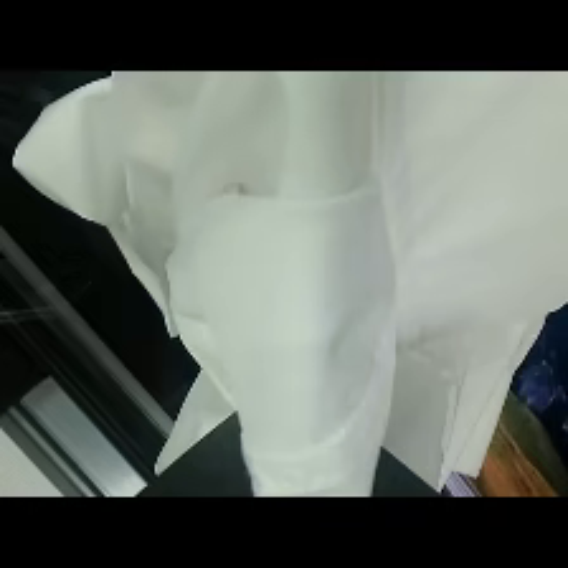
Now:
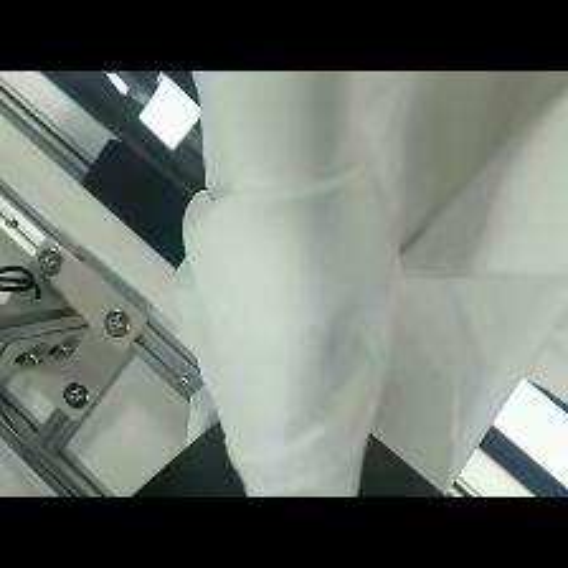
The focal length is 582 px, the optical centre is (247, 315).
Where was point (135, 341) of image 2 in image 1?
out of view
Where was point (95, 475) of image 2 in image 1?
out of view
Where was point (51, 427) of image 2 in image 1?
out of view
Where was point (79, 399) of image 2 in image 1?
out of view
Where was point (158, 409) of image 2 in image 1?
out of view
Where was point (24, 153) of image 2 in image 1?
out of view
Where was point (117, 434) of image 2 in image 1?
out of view
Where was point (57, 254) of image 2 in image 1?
out of view
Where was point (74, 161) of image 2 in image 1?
out of view
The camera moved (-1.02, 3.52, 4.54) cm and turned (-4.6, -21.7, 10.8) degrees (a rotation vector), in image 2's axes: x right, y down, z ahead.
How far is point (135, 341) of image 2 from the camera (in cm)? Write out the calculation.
Match in image 1: out of view, so can't triangulate
Estimated depth ≈ 41.5 cm
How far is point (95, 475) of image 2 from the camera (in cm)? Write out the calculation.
Match in image 1: out of view, so can't triangulate
Estimated depth ≈ 44.2 cm
